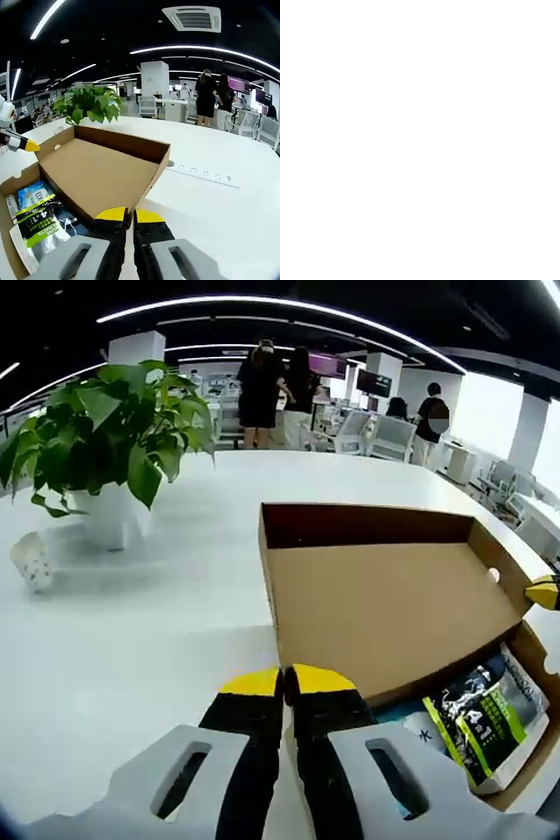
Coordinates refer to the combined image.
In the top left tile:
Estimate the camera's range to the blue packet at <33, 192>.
21.0 centimetres.
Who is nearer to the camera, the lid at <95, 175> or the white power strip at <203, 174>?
The lid.
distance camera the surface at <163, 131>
71.7 centimetres.
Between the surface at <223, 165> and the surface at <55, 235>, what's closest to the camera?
The surface at <55, 235>.
